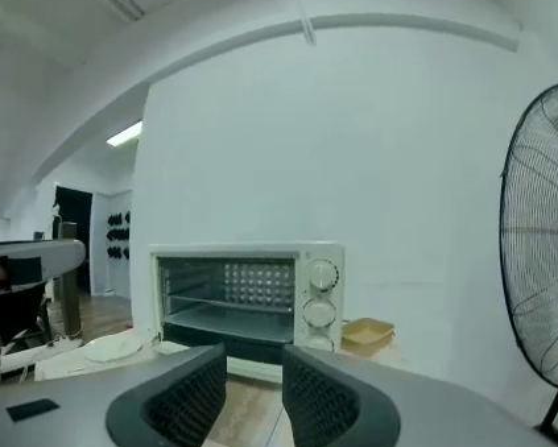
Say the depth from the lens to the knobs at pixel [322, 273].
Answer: 0.302 m
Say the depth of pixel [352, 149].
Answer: 0.721 m
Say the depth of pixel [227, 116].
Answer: 0.861 m
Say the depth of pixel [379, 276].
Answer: 0.645 m
